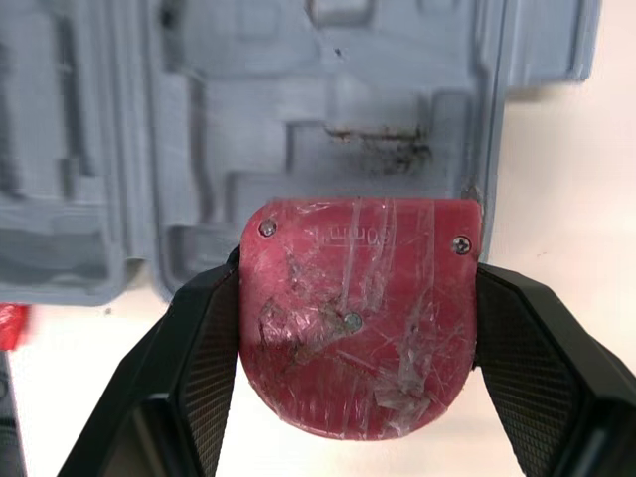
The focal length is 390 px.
Say how much deeper the red tape measure at (358, 309) sits than pixel (556, 441).
Answer: Roughly 0.026 meters.
What's the distance between pixel (417, 58) and the red tape measure at (358, 309)?
Answer: Roughly 0.084 meters.
Which of the two, pixel (81, 183) or pixel (324, 410), is further from the camera?
Answer: Pixel (81, 183).
Kindly provide the distance between pixel (488, 339) and pixel (176, 379).
Answer: Roughly 0.066 meters.
From the camera's viewpoint, is pixel (176, 379) closer in than pixel (519, 41)? Write 1 for yes and 0 for no.
Answer: 1
Compute the depth of pixel (417, 58) in camera coordinates.
Answer: Roughly 0.122 meters.
